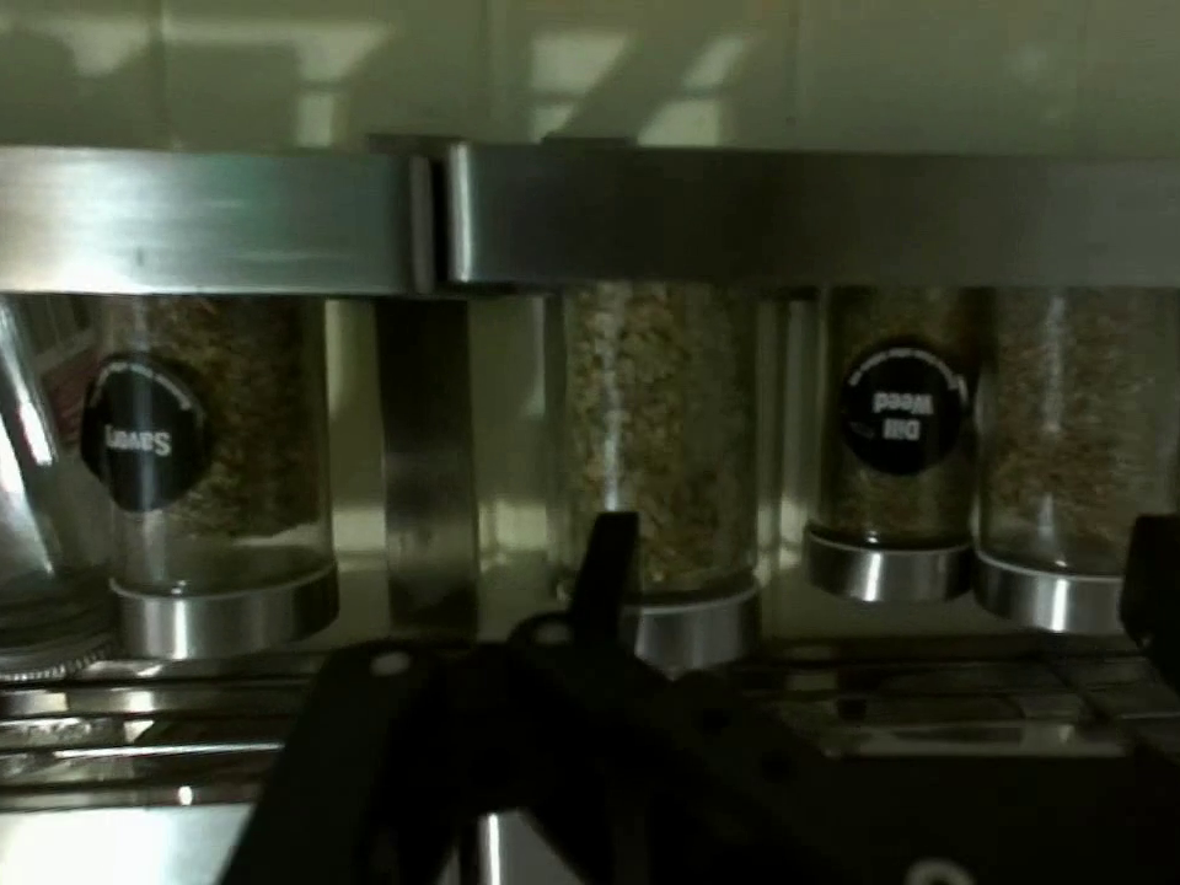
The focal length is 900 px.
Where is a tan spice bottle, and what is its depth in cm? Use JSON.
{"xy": [1079, 430], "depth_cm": 19.0}
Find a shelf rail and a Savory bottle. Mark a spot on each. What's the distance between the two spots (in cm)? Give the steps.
Shelf rail: pixel (900, 221), depth ~ 16.6 cm
Savory bottle: pixel (231, 430), depth ~ 17.6 cm
Difference in the image plane ~ 13.4 cm
Depth difference = 17.6 - 16.6 = 1.0 cm
Total distance = sqrt(difference in the image plane**2 + depth difference**2) = sqrt(13.4**2 + 1.0**2) = 13.4 cm
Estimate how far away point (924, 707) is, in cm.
24.1
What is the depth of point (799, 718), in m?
0.23
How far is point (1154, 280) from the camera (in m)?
0.17
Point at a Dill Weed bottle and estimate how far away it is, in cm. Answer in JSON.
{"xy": [896, 491], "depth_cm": 21.1}
